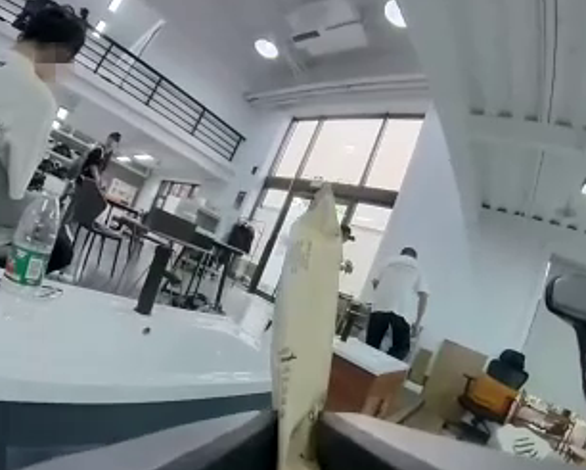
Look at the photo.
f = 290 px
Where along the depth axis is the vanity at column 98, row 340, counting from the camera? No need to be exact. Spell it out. Forty-one centimetres
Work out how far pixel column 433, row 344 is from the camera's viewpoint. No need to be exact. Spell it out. Three hundred forty-nine centimetres
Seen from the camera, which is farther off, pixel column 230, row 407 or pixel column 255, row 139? Pixel column 255, row 139
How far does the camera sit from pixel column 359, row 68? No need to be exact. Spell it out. Five hundred thirty-eight centimetres
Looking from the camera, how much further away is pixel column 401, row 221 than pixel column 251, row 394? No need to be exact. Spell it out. Three hundred eighty-five centimetres
